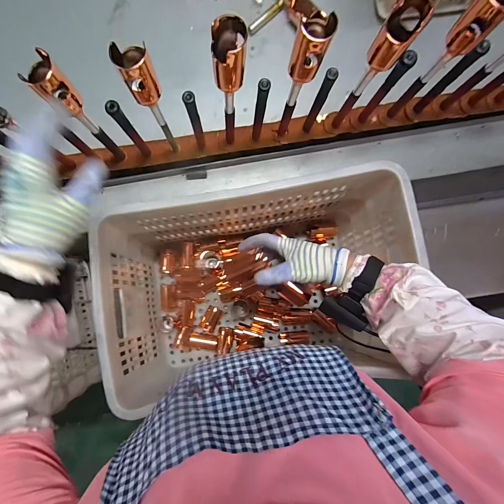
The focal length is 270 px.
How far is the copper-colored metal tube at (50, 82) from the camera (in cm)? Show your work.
Opposite edges: (31, 67), (83, 112)
Real span ~ 8.6 cm
Span in pixels = sqrt((83 - 31)**2 + (112 - 67)**2) = 69 px
Distance from the camera = focal length * real span / span in pixels = 270 * 8.6 / 69 = 33.7 cm
